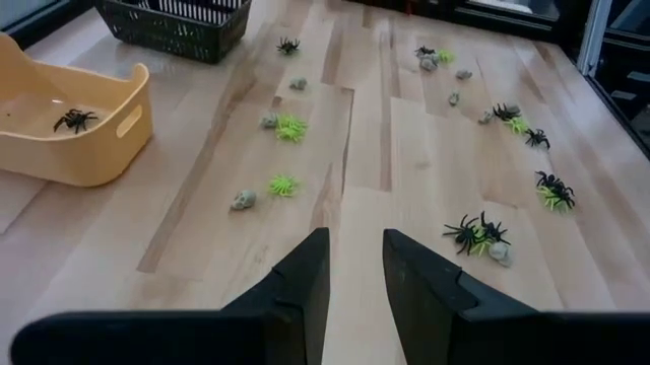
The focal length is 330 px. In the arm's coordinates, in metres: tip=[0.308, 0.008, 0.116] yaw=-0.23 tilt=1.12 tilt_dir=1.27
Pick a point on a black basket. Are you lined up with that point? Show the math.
Black basket: pixel (183, 24)
Where the gripper would land, going straight down: (314, 356)
Error right in the image ≈ -0.156 m
Error up in the image ≈ 0.299 m
Image right, in the arm's axes = (cos(yaw), sin(yaw)) = (cos(-0.23), sin(-0.23)) = (0.974, -0.228)
Image up, in the arm's axes = (-sin(yaw), cos(yaw)) = (0.228, 0.974)
Move = error right × image right + error up × image up = -0.156 × (0.974, -0.228) + 0.299 × (0.228, 0.974) = (-0.084, 0.327) m
New position = tip + move = (0.308, 0.008) + (-0.084, 0.327) = (0.224, 0.335) m
Distance to move = √((-0.084)² + 0.327²) = 0.338 m
Lined up (within 0.02 m)? 0.338 ≥ 0.02, so no
